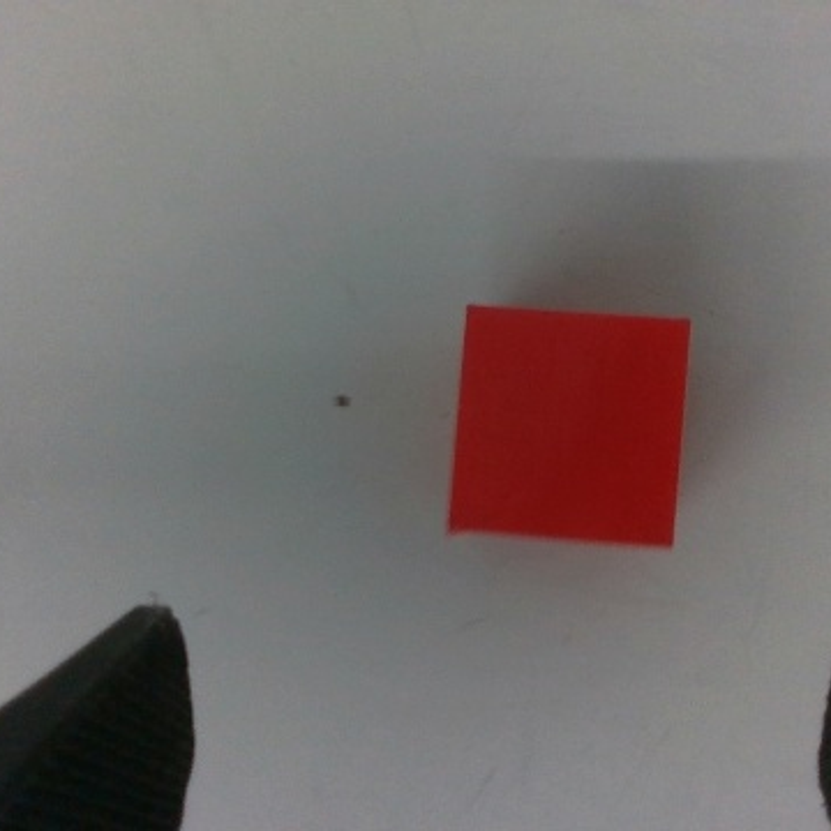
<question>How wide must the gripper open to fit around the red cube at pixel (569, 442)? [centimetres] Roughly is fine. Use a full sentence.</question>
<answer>A grasp on the red cube at pixel (569, 442) requires a jaw opening of about 5 cm.</answer>
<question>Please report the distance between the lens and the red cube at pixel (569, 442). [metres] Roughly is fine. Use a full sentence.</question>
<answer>From where the picture was taken, the red cube at pixel (569, 442) is about 0.22 m away.</answer>
